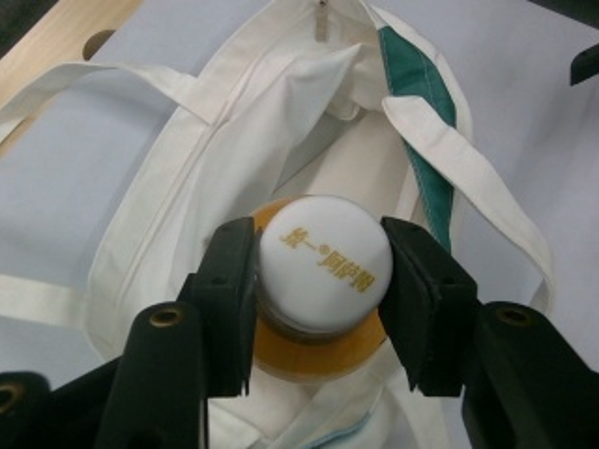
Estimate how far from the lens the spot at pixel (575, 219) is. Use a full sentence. Along the camera's viewing axis, the spot at pixel (575, 219) is 33.3 cm out.
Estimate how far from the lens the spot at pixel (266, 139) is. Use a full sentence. Along the camera's viewing axis, the spot at pixel (266, 139) is 24.7 cm out.
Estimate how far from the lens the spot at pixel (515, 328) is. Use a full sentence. Along the camera's viewing axis, the spot at pixel (515, 328) is 6.8 cm out.
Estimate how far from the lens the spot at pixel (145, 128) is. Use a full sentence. Along the camera's viewing axis, the spot at pixel (145, 128) is 34.5 cm out.
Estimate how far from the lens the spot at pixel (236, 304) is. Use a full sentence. Along the camera's viewing axis, the spot at pixel (236, 304) is 7.4 cm out.
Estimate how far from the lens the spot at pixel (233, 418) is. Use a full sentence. Along the camera's viewing axis, the spot at pixel (233, 418) is 22.5 cm out.
